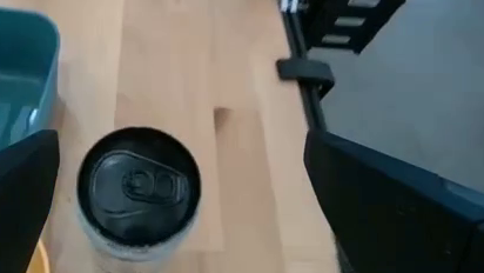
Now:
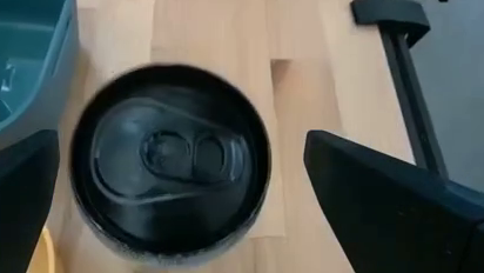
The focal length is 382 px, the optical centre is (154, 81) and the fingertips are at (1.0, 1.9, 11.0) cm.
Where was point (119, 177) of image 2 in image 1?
[108, 200]
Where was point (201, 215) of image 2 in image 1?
[159, 222]
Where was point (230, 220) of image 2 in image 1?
[178, 224]
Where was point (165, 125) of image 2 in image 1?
[136, 167]
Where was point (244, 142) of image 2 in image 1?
[186, 177]
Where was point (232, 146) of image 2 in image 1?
[177, 179]
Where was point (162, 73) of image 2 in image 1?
[134, 133]
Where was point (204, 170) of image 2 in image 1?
[161, 194]
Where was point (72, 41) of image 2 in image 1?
[52, 93]
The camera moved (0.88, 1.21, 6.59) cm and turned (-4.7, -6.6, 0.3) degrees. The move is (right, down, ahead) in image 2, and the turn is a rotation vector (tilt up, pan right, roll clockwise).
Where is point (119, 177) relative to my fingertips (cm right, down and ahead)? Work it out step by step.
Match in image 1: (108, 200)
Lens distortion: small
With the camera's turn undone = (108, 200) rotated by (4.7, 6.6, -0.3) degrees = (153, 166)
Parallax in x = 153 - 119 = 34 px
Pixels from centre = 153 - 154 = -1 px
Depth = (focal length * move right - pixels from centre * move ahead) / parallax = (382 * 0.88 - (-1) * 6.59) / 34 = (336.16 - (-6.59)) / 34 = 342.75 / 34 = 10.1 cm
Right of the camera = (x - centre x) * depth / focal length = (119 - 154) * 10.1 / 382 = -0.9 cm
Down from the camera = (y - centre y) * depth / focal length = (177 - 81) * 10.1 / 382 = 2.5 cm
Offset = (right, down, depth) - fingertips = (-0.9, 2.5, 10.1) - (1.0, 1.9, 11.0) = (-1.9, 0.6, -0.9) cm
Would the fingertips close on that exact spot? yes
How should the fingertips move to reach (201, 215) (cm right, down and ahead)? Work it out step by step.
Match in image 1: (159, 222)
Lens distortion: small
With the camera's turn undone = (159, 222) rotated by (4.7, 6.6, -0.3) degrees = (203, 188)
Parallax in y = 188 - 215 = -27 px
Pixels from centre = 188 - 81 = 107 px
Depth = (focal length * move down - pixels from centre * move ahead) / parallax = (382 * 1.21 - 107 * 6.59) / (-27) = (462.22 - 705.13) / (-27) = -242.91 / (-27) = 9.0 cm
Right of the camera = (x - centre x) * depth / focal length = (201 - 154) * 9.0 / 382 = 1.1 cm
Down from the camera = (y - centre y) * depth / focal length = (215 - 81) * 9.0 / 382 = 3.2 cm
Offset = (right, down, depth) - fingertips = (1.1, 3.2, 9.0) - (1.0, 1.9, 11.0) = (0.1, 1.3, -2.0) cm
Would the fingertips close on that exact spot? yes
